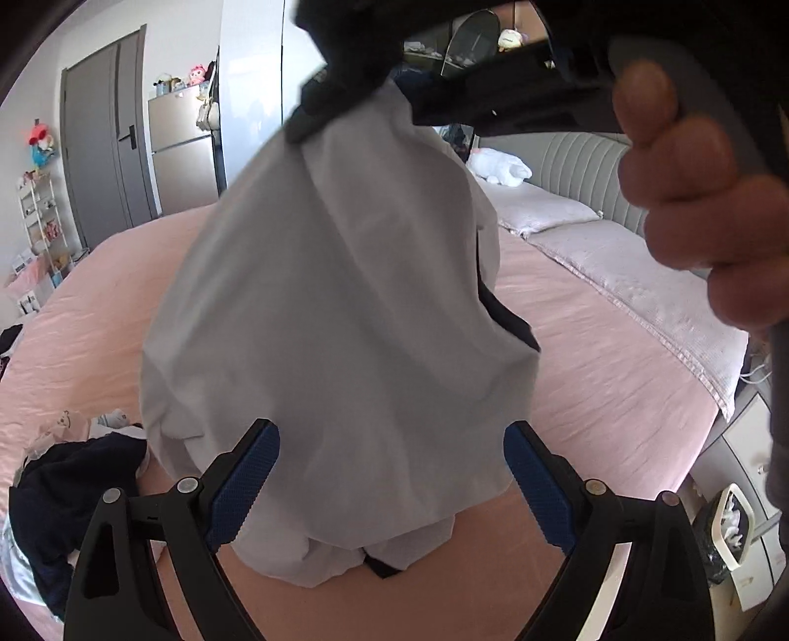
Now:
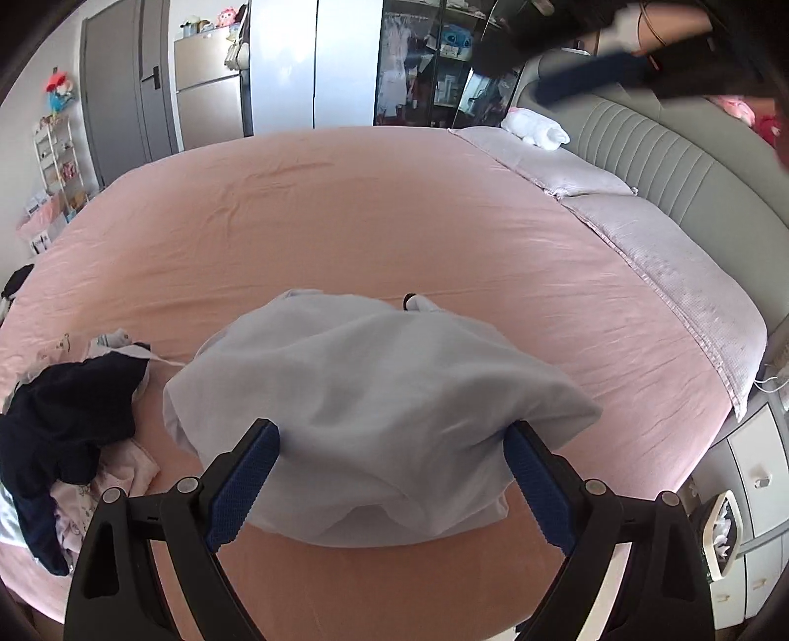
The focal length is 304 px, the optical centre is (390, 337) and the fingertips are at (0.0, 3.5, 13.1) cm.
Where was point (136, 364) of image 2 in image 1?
[137, 444]
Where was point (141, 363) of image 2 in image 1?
[141, 443]
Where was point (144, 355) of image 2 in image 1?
[143, 435]
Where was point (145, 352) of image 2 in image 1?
[144, 433]
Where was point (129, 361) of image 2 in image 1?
[130, 442]
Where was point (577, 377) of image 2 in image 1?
[551, 420]
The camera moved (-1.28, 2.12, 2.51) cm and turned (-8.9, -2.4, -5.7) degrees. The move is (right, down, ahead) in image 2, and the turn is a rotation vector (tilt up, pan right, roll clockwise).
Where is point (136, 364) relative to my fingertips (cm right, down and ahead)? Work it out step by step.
Same point in image 1: (137, 444)
Lens distortion: too large to triangulate
Depth by eye: about 20.4 cm
Right of the camera: about -23.1 cm
Down from the camera: about 2.4 cm
Offset = (right, down, depth) - fingertips = (-23.1, 2.4, 20.4) - (0.0, 3.5, 13.1) = (-23.1, -1.1, 7.3) cm
If I closed now, would that point be between the fingertips? no
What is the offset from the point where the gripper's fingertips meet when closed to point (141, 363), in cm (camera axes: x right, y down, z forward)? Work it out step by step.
Same point in image 1: (141, 443)
Lens distortion: too large to triangulate
Depth by eye: about 20.8 cm
Right of the camera: about -22.8 cm
Down from the camera: about 2.3 cm
Offset = (right, down, depth) - fingertips = (-22.8, 2.3, 20.8) - (0.0, 3.5, 13.1) = (-22.8, -1.2, 7.7) cm
If I closed now, would that point be between the fingertips? no
